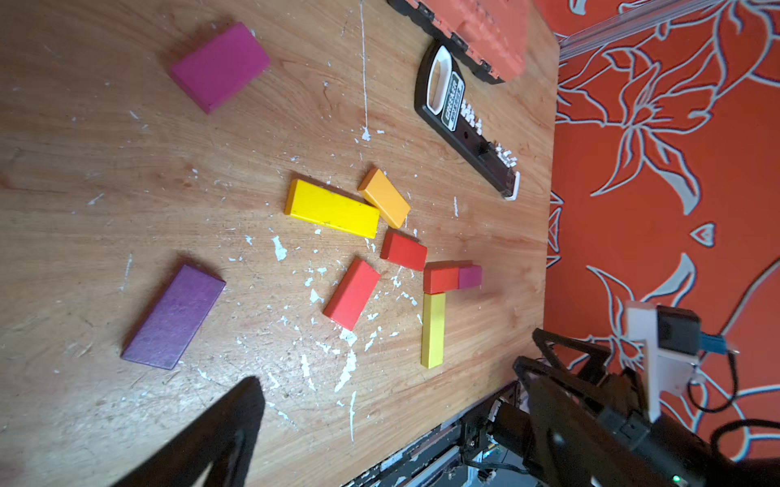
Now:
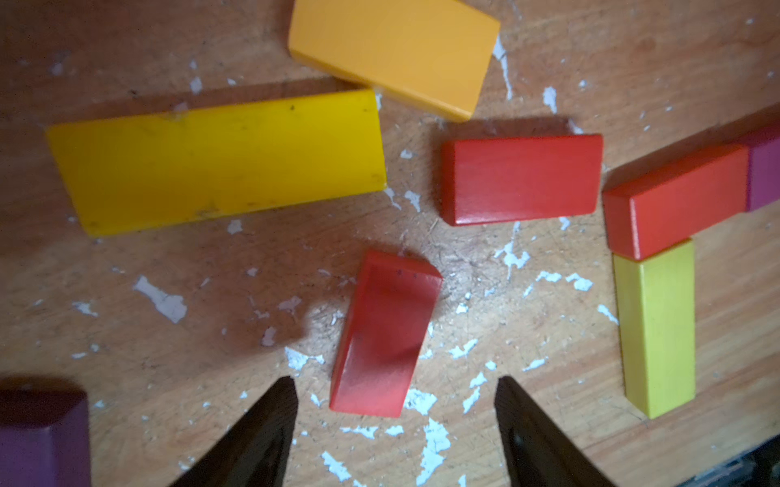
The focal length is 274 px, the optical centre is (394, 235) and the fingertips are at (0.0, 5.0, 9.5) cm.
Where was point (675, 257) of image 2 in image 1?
[440, 297]
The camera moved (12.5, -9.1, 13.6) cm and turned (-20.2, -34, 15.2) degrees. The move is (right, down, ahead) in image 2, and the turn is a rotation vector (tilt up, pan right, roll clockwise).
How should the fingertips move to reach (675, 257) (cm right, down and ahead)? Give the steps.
Match in image 1: (440, 297)
Lens distortion: small, but non-square pixels can throw off triangulation
Depth ≈ 12.2 cm
Right of the camera = (x - centre x) × depth / focal length = (675 - 394) × 12.2 / 274 = 12.5 cm
Down from the camera = (y - centre y) × depth / focal length = (257 - 235) × 12.2 / 274 = 1.0 cm
Offset = (right, down, depth) - fingertips = (12.5, 1.0, 12.2) - (0.0, 5.0, 9.5) = (12.5, -4.0, 2.7) cm
Between the fingers? no
